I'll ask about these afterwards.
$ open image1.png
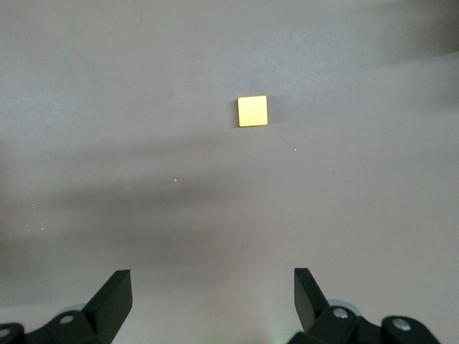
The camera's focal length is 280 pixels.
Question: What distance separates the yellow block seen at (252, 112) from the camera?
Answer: 48.3 centimeters

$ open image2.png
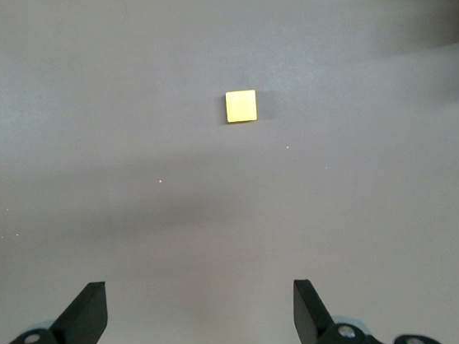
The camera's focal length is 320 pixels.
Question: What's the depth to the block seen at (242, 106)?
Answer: 53.3 centimeters

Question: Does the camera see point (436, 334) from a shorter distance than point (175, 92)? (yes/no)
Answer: no

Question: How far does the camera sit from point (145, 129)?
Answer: 58.6 centimeters

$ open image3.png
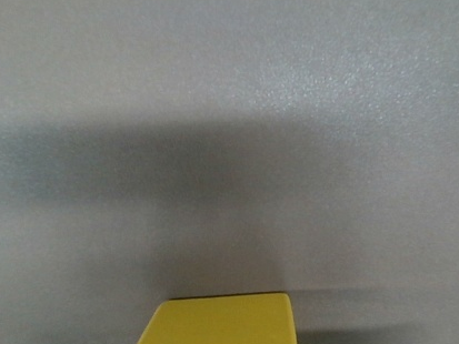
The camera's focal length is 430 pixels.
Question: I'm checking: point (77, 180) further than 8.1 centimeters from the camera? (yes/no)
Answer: yes

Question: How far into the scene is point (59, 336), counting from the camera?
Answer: 16.5 centimeters

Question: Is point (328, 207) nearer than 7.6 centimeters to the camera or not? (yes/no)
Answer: no

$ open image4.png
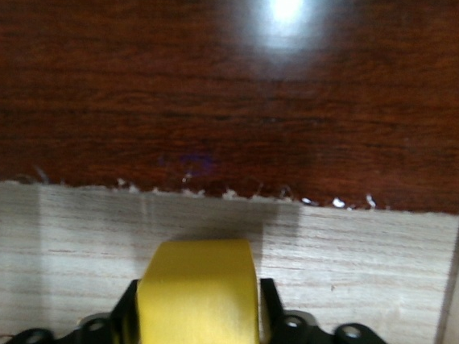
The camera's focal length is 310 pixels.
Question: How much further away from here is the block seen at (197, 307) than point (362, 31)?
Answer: 4.7 centimeters

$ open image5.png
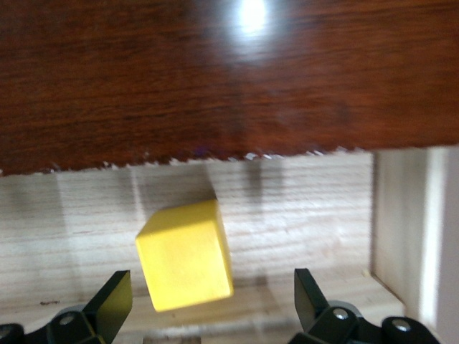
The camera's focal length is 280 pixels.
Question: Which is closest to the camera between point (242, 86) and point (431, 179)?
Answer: point (242, 86)

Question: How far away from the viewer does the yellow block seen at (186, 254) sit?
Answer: 16.1 centimeters

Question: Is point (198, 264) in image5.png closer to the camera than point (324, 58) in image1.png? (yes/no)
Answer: yes

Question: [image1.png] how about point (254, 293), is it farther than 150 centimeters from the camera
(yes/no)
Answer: no

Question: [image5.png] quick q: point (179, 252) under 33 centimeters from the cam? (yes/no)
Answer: yes

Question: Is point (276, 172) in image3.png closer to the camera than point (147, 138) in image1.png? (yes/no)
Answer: yes

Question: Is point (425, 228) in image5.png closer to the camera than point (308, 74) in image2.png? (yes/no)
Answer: yes

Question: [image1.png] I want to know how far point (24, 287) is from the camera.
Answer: 63.4 centimeters

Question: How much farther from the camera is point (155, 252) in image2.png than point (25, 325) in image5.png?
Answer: 42.9 centimeters

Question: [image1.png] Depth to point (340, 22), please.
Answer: 48.7 centimeters

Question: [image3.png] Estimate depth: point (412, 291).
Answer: 15.4 centimeters

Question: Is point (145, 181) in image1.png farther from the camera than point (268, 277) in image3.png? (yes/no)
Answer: yes

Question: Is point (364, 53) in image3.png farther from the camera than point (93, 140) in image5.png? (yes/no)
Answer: yes

